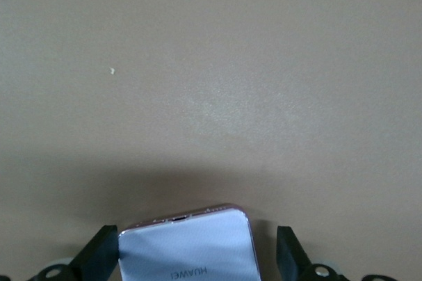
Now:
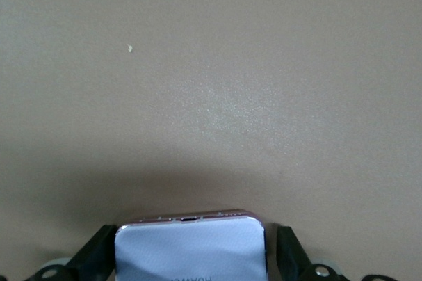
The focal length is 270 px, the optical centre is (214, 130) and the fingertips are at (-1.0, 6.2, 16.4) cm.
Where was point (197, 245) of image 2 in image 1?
[190, 241]
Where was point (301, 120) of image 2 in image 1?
[276, 117]
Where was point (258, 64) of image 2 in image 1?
[231, 70]
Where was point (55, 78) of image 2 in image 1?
[48, 105]
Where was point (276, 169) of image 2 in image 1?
[258, 164]
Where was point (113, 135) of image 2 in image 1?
[107, 151]
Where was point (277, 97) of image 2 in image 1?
[251, 98]
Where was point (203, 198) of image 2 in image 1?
[194, 197]
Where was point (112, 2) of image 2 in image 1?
[91, 30]
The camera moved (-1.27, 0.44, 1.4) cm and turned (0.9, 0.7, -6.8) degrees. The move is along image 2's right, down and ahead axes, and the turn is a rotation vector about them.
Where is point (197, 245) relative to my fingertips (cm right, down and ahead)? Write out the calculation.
Match in image 1: (190, 241)
Lens distortion: small
Corrected for the turn = (190, 241) rotated by (-0.9, -0.7, 6.8) degrees = (173, 242)
Parallax in x = 173 - 197 = -24 px
Pixels from centre = 173 - 214 = -41 px
Depth = (focal length × move right - pixels from centre × move ahead) / parallax = (270 × (-1.27) - (-41) × 1.4) / (-24) = (-342.9 - (-57.4)) / (-24) = -285.5 / (-24) = 11.9 cm
Right of the camera = (x - centre x) × depth / focal length = (197 - 214) × 11.9 / 270 = -0.7 cm
Down from the camera = (y - centre y) × depth / focal length = (245 - 130) × 11.9 / 270 = 5.1 cm
From the fingertips = (right, down, depth) - fingertips = (-0.7, 5.1, 11.9) - (-1.0, 6.2, 16.4) = (0.3, -1.1, -4.5) cm
If I closed now, would that point be between the fingertips? maybe
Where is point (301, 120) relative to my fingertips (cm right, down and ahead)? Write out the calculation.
Match in image 1: (276, 117)
Lens distortion: small
Corrected for the turn = (276, 117) rotated by (-0.9, -0.7, 6.8) degrees = (273, 128)
Parallax in x = 273 - 301 = -28 px
Pixels from centre = 273 - 214 = 59 px
Depth = (focal length × move right - pixels from centre × move ahead) / parallax = (270 × (-1.27) - 59 × 1.4) / (-28) = (-342.9 - 82.6) / (-28) = -425.5 / (-28) = 15.2 cm
Right of the camera = (x - centre x) × depth / focal length = (301 - 214) × 15.2 / 270 = 4.9 cm
Down from the camera = (y - centre y) × depth / focal length = (120 - 130) × 15.2 / 270 = -0.6 cm
From the fingertips = (right, down, depth) - fingertips = (4.9, -0.6, 15.2) - (-1.0, 6.2, 16.4) = (5.9, -6.8, -1.2) cm
If I closed now, would that point be between the fingertips? no
